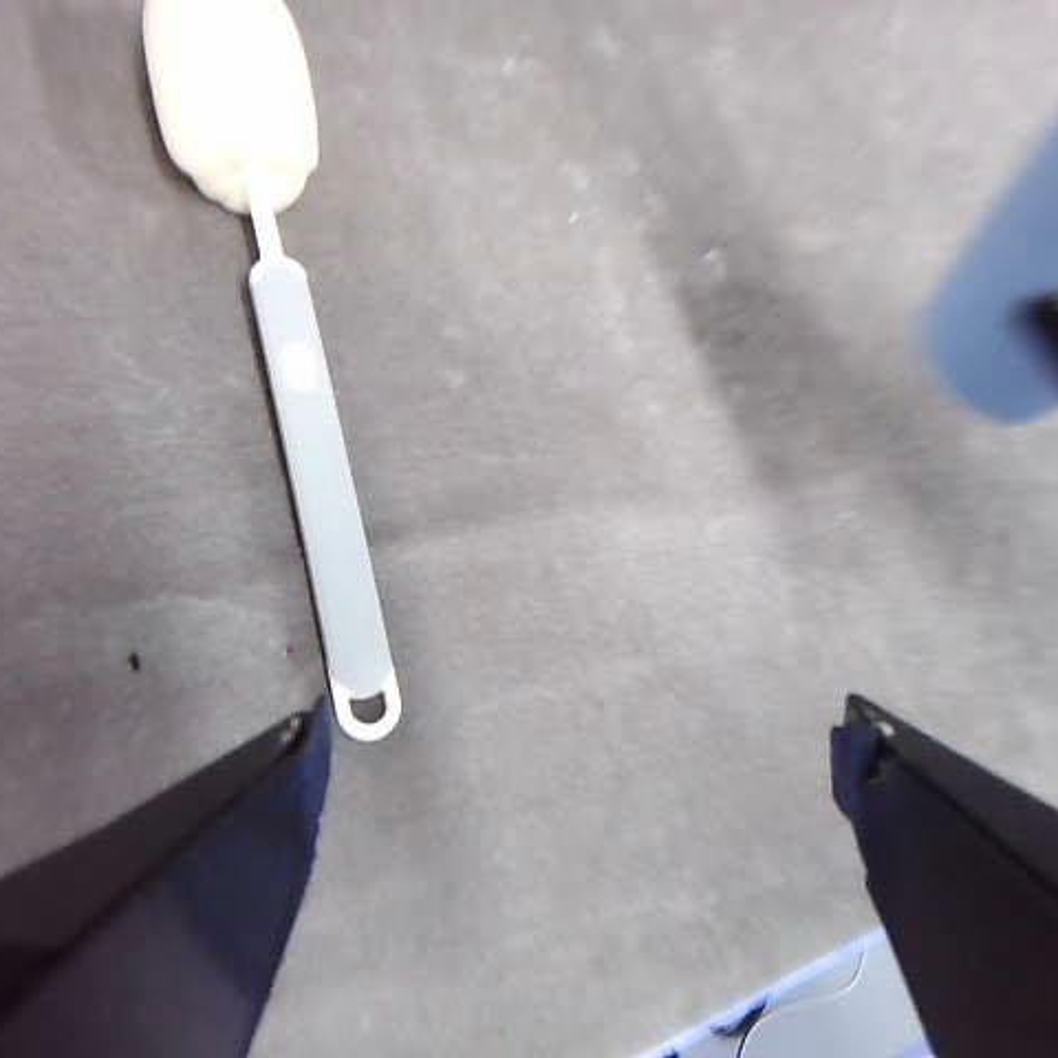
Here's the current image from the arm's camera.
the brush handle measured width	1.8 centimetres.
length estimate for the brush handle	16.7 centimetres.
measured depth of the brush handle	32.7 centimetres.
